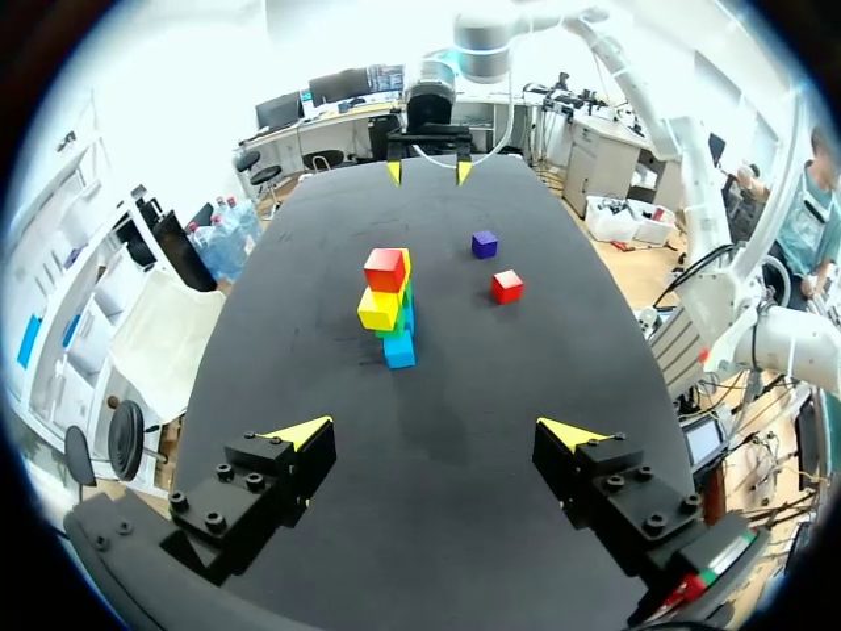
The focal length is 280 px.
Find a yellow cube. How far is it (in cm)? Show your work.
Pixel: (377, 308)
Edge pixels: (359, 306), (396, 315)
Apparent size = √((396 - 359)² + (315 - 306)²) = 38 px
Real size ≈ 3.7 cm
Depth = focal length × real size / apparent size = 280 × 3.7 / 38 = 27.3 cm
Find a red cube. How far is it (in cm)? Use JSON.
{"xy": [384, 266], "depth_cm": 24.7}
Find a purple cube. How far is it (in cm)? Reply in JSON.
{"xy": [482, 239], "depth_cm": 40.6}
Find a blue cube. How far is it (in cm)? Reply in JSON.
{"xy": [398, 349], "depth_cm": 29.5}
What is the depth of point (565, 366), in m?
0.30
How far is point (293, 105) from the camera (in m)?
1.94
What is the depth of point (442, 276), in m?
0.40
